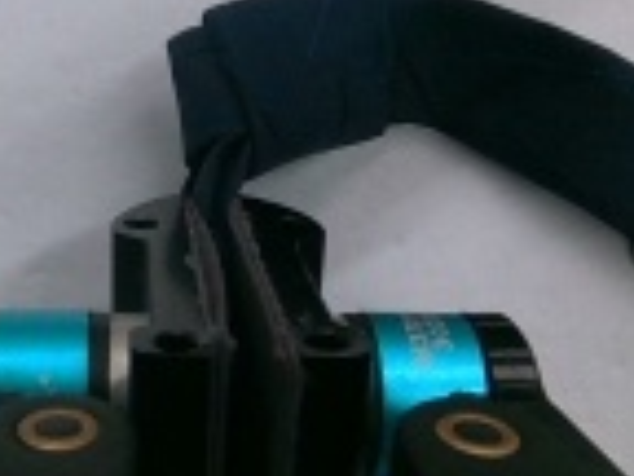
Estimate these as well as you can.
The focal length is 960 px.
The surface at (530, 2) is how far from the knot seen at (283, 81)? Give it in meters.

0.050 meters

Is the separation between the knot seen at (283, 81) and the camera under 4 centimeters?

no

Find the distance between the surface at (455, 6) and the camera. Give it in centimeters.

10.3 centimeters

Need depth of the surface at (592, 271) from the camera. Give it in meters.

0.127 meters

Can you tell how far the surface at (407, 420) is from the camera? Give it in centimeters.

7.6 centimeters

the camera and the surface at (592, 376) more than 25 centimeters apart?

no

